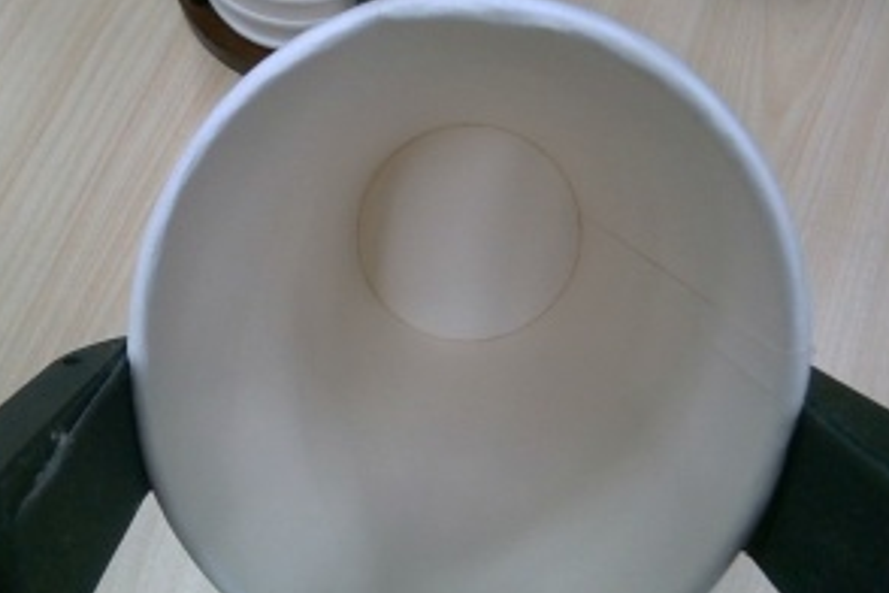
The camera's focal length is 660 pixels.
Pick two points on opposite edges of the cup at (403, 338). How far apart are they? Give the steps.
Actual size ≈ 7.8 cm
Endpoints: (131, 338), (808, 338)
Size in pixels = 808 − 131 = 677 px
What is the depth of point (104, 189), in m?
0.234
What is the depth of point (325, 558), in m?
0.092
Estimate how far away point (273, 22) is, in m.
0.218
